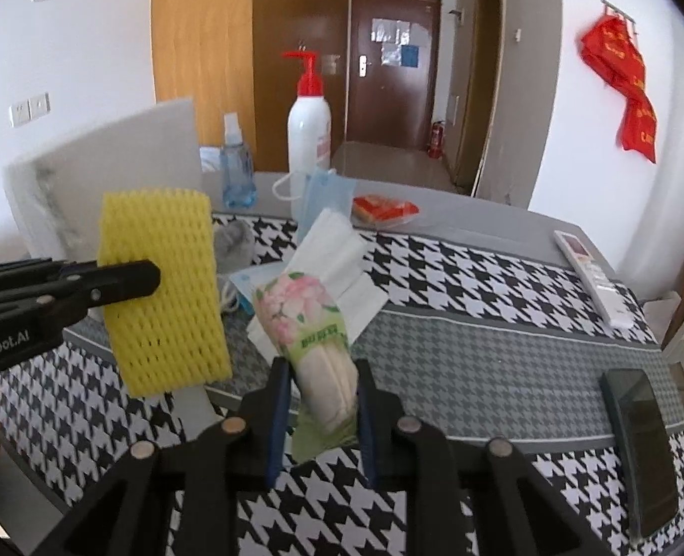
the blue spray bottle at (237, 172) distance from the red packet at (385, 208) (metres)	0.19
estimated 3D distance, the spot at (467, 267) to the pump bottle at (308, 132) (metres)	0.22
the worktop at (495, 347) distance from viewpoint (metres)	0.22
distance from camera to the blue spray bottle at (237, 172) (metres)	0.36
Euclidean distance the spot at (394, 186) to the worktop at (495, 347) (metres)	0.32
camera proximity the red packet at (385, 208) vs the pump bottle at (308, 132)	pump bottle
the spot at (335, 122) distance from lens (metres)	2.94
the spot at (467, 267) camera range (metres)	0.31
